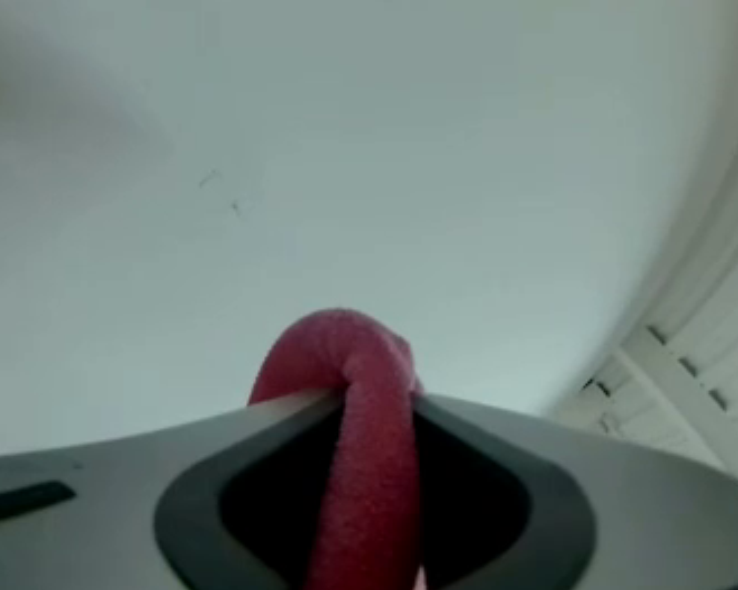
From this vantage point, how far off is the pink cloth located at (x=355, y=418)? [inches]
The camera is 3.8 in from the pink cloth located at (x=355, y=418).
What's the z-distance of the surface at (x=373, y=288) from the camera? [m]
About 0.307 m.
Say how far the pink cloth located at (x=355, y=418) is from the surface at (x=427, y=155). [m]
About 0.188 m.
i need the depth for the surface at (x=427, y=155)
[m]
Looks like 0.222 m.
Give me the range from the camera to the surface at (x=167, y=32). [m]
0.110 m or so.
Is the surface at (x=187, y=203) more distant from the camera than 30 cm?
No.
